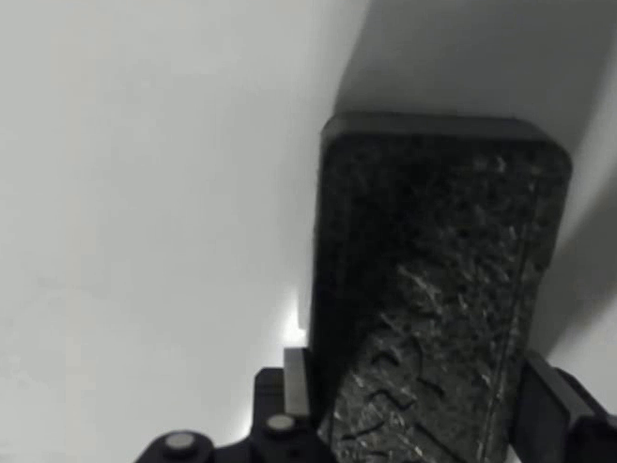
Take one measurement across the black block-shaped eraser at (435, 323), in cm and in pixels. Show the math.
Actual span ~ 4.9 cm
Opposite edges: (310, 312), (528, 332)
Span in the image = sqrt((528 - 310)**2 + (332 - 312)**2) = 219 px
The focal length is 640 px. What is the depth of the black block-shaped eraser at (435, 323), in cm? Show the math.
Depth = focal length * actual span / span in the image = 640 * 4.9 / 219 = 14.3 cm
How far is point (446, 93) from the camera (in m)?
0.154
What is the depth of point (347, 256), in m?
0.140
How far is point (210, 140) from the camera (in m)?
0.167
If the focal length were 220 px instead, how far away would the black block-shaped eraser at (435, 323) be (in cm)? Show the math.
Depth = focal length * actual span / span in the image = 220 * 4.9 / 219 = 4.9 cm
